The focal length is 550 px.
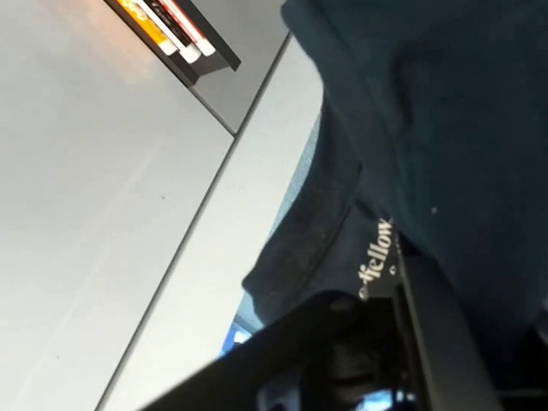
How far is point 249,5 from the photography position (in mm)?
744

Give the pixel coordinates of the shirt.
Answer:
(492,83)

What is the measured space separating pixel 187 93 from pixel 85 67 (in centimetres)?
12.0

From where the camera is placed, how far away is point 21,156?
496 millimetres

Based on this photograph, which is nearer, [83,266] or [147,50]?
[83,266]

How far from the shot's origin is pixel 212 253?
25.04 inches

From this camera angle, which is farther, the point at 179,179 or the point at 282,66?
the point at 282,66

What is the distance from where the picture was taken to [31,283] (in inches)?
19.36

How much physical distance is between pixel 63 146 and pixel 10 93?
0.197 feet

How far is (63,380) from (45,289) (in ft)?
0.265

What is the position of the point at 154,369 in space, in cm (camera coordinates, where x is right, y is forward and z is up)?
(-11.6, 57.0, -16.3)

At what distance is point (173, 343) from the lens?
1.921 ft

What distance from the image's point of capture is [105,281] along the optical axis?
1.769ft

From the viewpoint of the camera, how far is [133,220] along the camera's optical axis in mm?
567

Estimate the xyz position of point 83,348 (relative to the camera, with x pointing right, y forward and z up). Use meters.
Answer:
(-0.168, 0.520, -0.127)

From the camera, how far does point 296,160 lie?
76.6cm

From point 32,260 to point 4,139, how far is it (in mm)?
104
